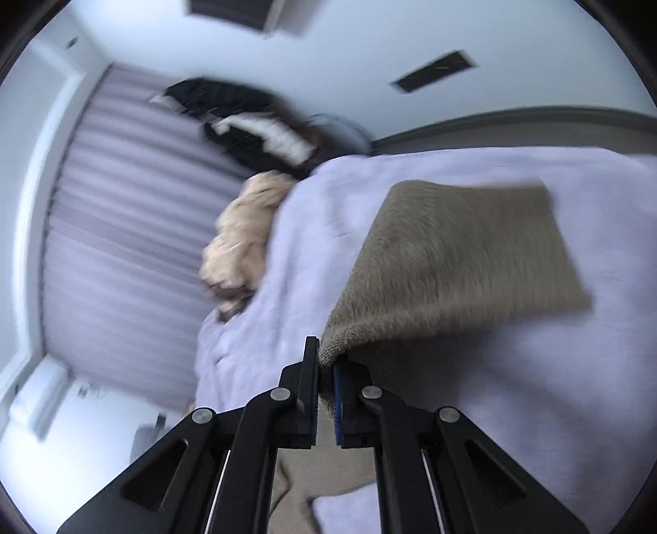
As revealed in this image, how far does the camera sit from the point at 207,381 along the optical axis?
98.4 centimetres

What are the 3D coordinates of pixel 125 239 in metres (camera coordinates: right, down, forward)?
(-1.425, -0.304, 1.402)

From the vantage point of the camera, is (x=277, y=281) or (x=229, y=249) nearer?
(x=277, y=281)

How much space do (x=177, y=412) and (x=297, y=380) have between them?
2713 mm

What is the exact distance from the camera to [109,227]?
132.0 centimetres

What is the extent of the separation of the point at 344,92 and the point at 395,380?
4.790 feet

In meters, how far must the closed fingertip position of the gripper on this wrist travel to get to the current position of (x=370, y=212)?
0.166

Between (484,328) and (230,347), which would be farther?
(230,347)

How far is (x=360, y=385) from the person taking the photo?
0.079 meters

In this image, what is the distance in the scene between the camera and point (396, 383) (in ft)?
0.414

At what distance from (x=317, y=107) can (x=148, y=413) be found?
114.19 inches

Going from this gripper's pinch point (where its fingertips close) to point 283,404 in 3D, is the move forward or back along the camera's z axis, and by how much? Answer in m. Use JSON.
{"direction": "back", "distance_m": 0.061}

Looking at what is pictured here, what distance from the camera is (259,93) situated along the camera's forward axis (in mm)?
1235

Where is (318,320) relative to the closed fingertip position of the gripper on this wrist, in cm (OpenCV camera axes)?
(-0.5, 0.1, 11.0)

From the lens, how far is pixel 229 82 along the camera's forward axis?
120.2cm

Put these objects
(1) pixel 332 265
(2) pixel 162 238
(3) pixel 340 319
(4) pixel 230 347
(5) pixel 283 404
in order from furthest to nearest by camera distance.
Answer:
(2) pixel 162 238
(4) pixel 230 347
(1) pixel 332 265
(3) pixel 340 319
(5) pixel 283 404

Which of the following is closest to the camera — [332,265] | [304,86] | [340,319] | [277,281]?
[340,319]

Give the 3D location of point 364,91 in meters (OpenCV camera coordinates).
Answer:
(0.220, -0.993, 1.040)

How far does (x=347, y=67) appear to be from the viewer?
888 mm

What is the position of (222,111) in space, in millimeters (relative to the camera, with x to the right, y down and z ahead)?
(-627, -1068, 1237)

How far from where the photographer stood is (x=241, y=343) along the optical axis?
562 millimetres

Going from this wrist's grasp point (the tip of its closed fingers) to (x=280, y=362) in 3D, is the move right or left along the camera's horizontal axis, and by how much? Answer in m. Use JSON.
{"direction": "left", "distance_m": 0.062}

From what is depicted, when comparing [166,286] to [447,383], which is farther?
[166,286]

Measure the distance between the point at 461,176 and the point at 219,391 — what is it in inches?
34.37

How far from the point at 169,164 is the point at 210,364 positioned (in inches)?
53.77

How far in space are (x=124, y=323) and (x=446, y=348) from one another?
2216 mm

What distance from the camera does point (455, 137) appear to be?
99.1 centimetres
